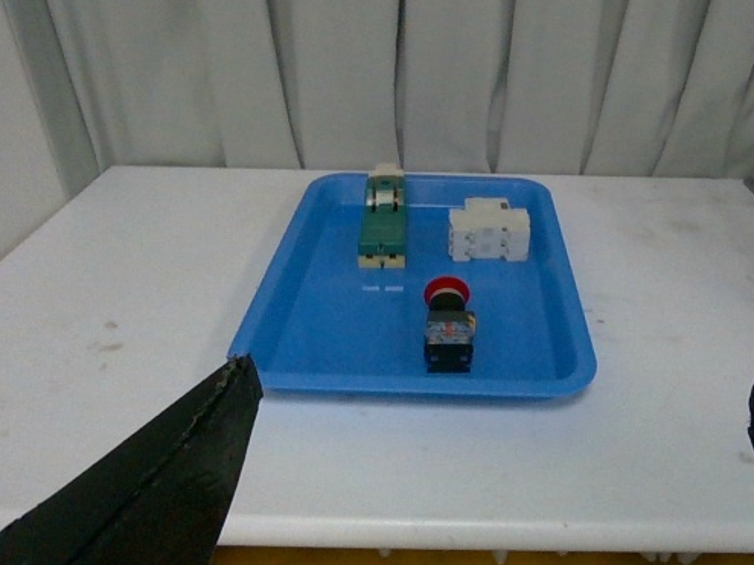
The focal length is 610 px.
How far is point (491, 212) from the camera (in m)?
0.60
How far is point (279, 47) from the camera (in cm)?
68.2
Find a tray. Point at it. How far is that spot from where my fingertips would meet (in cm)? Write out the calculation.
Where the fingertips would meet: at (493, 364), depth ≈ 10.2 cm
Tray: at (329, 325), depth ≈ 51.7 cm
Forward = object depth − fingertip depth = 51.7 − 10.2 = 41.5 cm
Right of the fingertips ≈ -10.2 cm
Down from the fingertips ≈ 5.4 cm
Straight-line distance = √(forward² + right² + down²) = √(41.5² + (-10.2)² + 5.4²) = 43.1 cm
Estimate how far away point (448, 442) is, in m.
0.41
